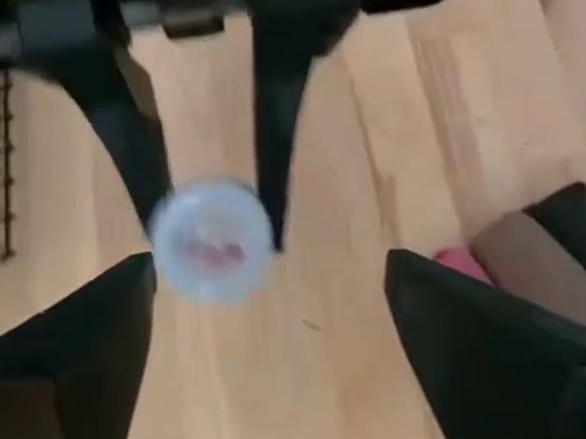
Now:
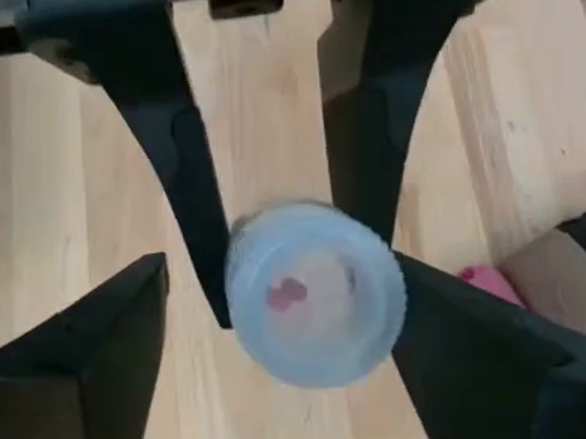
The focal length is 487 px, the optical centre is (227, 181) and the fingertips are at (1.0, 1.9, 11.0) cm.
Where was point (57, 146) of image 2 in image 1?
[70, 154]
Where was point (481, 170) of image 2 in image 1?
[452, 160]
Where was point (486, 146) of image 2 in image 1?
[456, 139]
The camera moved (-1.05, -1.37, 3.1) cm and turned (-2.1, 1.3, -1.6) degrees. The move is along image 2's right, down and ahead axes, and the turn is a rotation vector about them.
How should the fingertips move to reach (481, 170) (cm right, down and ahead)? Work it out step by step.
Match in image 1: (452, 160)
Lens distortion: small
With the camera's turn undone = (452, 160) rotated by (2.1, -1.3, 1.6) degrees = (440, 148)
Disparity in x = 440 - 481 = -41 px
Pixels from centre = 440 - 227 = 213 px
Depth = (focal length * move right - pixels from centre * move ahead) / disparity = (487 * (-1.05) - 213 * 3.1) / (-41) = (-511.35 - 660.3) / (-41) = -1171.65 / (-41) = 28.6 cm
Right of the camera = (x - centre x) * depth / focal length = (481 - 227) * 28.6 / 487 = 14.9 cm
Down from the camera = (y - centre y) * depth / focal length = (170 - 181) * 28.6 / 487 = -0.6 cm
From the fingertips = (right, down, depth) - fingertips = (14.9, -0.6, 28.6) - (1.0, 1.9, 11.0) = (13.9, -2.5, 17.6) cm
Between the fingers? no
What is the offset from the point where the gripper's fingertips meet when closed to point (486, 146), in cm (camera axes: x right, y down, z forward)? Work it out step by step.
Match in image 1: (456, 139)
Lens distortion: small
With the camera's turn undone = (456, 139) rotated by (2.1, -1.3, 1.6) degrees = (445, 128)
Disparity in x = 445 - 486 = -41 px
Pixels from centre = 445 - 227 = 218 px
Depth = (focal length * move right - pixels from centre * move ahead) / disparity = (487 * (-1.05) - 218 * 3.1) / (-41) = (-511.35 - 675.8) / (-41) = -1187.15 / (-41) = 29.0 cm
Right of the camera ~ 15.6 cm
Down from the camera ~ -2.1 cm
From the fingertips = (right, down, depth) - fingertips = (15.6, -2.1, 29.0) - (1.0, 1.9, 11.0) = (14.6, -4.0, 18.0) cm
Between the fingers? no
